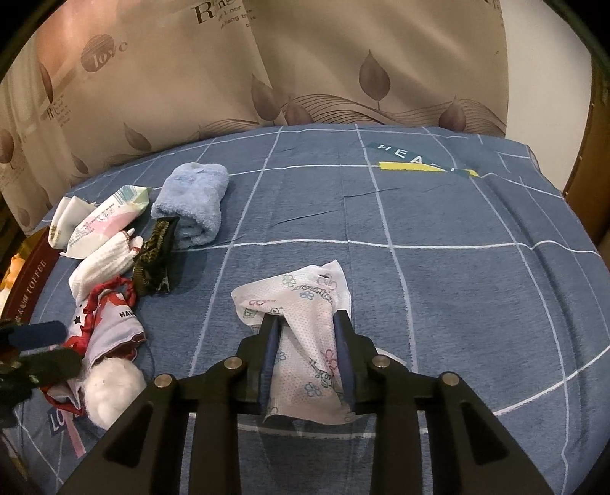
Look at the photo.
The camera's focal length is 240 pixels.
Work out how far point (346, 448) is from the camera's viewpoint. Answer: 0.083 metres
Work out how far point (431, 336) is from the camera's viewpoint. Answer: 0.115 metres
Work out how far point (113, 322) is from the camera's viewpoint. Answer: 0.112 metres
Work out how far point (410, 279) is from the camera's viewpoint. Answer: 0.143 metres
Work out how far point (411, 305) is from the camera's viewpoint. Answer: 0.131 metres
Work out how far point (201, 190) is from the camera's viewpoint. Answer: 0.189 metres
